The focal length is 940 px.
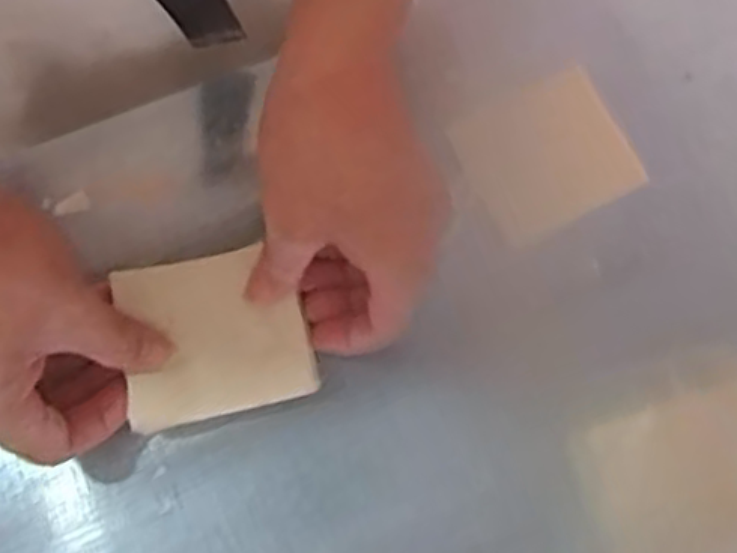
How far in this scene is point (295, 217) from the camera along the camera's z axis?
1.288ft

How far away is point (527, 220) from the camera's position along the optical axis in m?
0.51

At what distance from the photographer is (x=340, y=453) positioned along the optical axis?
48.7 cm

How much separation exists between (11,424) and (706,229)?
358 millimetres

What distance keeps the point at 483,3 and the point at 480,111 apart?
0.07 m

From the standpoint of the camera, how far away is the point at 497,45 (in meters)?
0.52

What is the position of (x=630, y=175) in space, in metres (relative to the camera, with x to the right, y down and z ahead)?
(0.143, -0.056, 0.506)

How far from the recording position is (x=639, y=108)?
1.701 feet

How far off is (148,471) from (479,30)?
292 mm

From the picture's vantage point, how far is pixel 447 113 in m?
0.51

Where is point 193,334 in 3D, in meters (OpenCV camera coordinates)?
(-0.086, 0.027, 0.471)

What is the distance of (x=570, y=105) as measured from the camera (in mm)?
512

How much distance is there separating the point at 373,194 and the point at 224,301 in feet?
0.43

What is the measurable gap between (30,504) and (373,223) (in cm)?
22.9

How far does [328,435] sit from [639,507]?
15.3 centimetres

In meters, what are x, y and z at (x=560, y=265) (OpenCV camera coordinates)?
(0.103, -0.007, 0.502)

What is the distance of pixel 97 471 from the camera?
0.47m

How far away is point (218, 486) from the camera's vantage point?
1.565 ft

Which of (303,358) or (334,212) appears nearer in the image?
(334,212)
